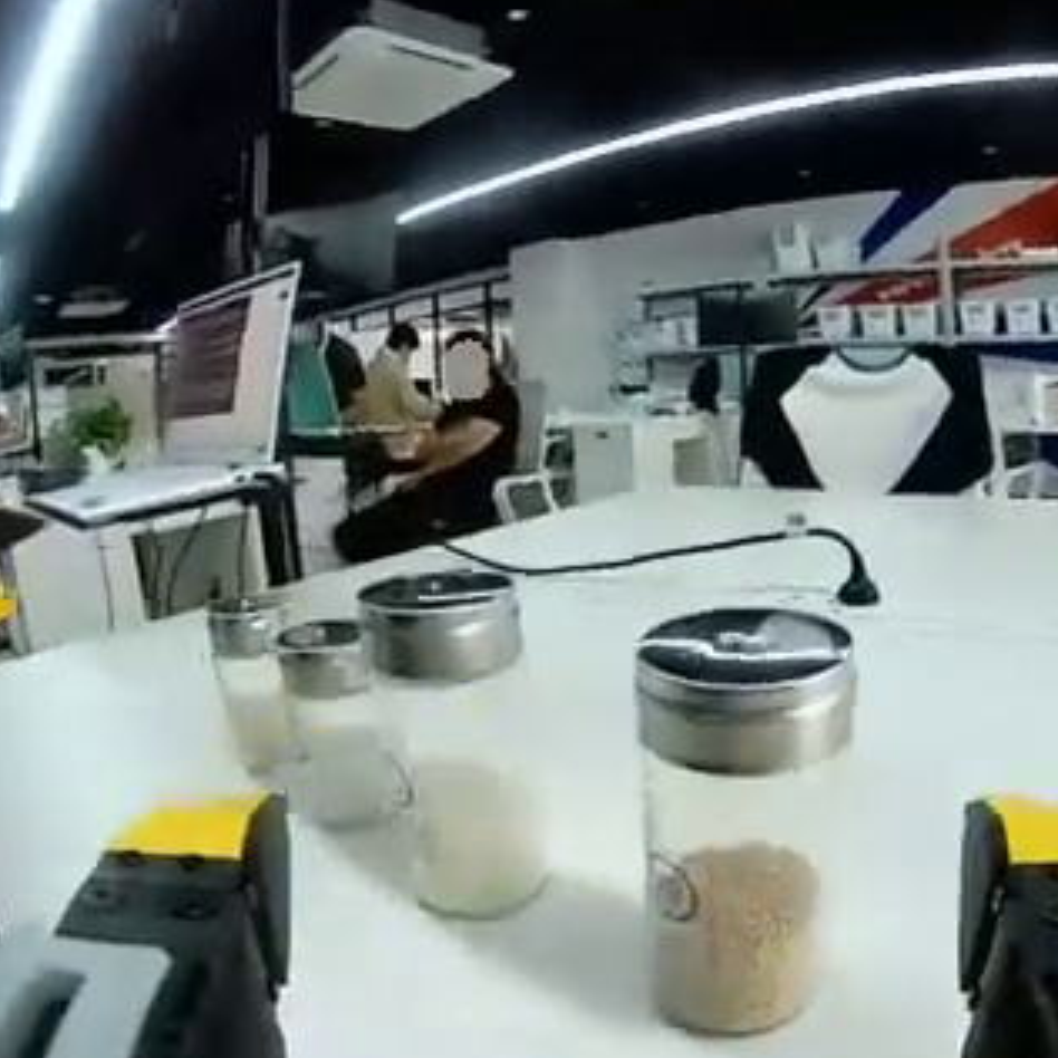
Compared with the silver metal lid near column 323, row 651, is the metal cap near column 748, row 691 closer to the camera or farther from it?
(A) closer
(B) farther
A

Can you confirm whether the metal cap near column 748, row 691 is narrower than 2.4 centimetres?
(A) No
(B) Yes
A

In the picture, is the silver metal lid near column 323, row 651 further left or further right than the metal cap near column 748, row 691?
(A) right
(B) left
B

